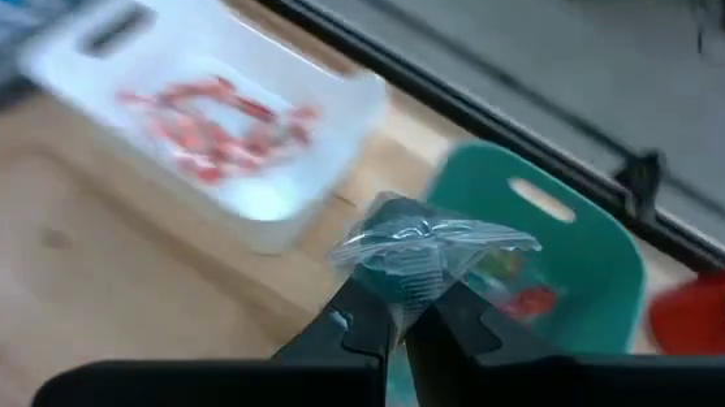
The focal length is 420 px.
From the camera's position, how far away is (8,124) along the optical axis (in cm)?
31.6

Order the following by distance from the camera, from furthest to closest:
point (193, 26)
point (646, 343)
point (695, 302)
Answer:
point (193, 26), point (646, 343), point (695, 302)

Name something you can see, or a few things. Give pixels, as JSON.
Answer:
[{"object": "teal bin", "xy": [544, 255]}, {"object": "clear wrapper", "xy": [428, 246]}]

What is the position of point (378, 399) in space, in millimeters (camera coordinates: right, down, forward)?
(1, 17, 36)

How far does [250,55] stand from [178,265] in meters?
0.18

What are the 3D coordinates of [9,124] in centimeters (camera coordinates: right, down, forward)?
(-26.7, -6.0, 31.6)

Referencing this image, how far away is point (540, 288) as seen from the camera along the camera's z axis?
0.31 m

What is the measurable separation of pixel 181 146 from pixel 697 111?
2192mm

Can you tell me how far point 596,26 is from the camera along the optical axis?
1958 mm

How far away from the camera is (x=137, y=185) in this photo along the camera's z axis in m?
0.31

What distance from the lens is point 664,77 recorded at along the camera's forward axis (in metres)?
1.87

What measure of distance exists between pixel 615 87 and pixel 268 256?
194.4 cm

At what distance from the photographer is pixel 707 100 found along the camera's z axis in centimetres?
184.8

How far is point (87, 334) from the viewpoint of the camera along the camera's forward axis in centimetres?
26.3

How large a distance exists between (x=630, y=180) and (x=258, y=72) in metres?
0.34

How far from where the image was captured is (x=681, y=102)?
1815 mm

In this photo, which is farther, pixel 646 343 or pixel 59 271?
pixel 646 343

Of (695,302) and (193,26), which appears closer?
(695,302)
